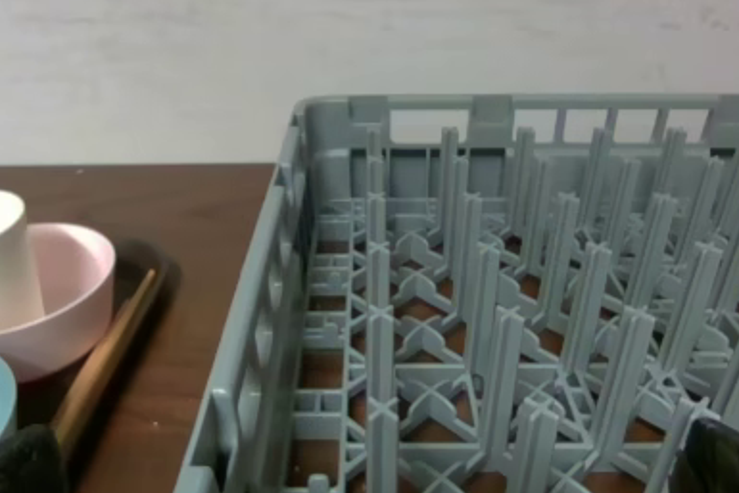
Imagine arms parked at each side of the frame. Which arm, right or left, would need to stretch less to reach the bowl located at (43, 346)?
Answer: left
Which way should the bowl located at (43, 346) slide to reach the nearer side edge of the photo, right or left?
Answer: left
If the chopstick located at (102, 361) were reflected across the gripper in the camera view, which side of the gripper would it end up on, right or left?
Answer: right
